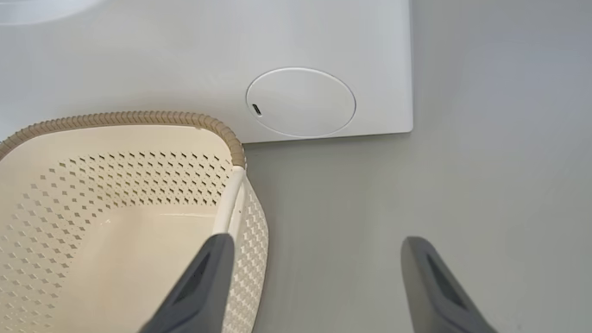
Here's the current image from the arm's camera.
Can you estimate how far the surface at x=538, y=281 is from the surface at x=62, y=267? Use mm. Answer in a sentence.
As the crow flies, the surface at x=62, y=267 to the surface at x=538, y=281 is 482 mm.
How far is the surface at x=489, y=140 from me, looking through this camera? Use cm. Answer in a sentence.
Along the camera's viewing axis, the surface at x=489, y=140 is 42.4 cm out.
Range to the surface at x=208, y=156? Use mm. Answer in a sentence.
The surface at x=208, y=156 is at a depth of 397 mm.
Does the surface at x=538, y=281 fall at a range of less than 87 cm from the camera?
yes
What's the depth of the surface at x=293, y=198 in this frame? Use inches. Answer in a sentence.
The camera sees the surface at x=293, y=198 at a depth of 17.8 in.
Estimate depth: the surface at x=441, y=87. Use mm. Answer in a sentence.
The z-distance from the camera to the surface at x=441, y=87 is 468 mm.
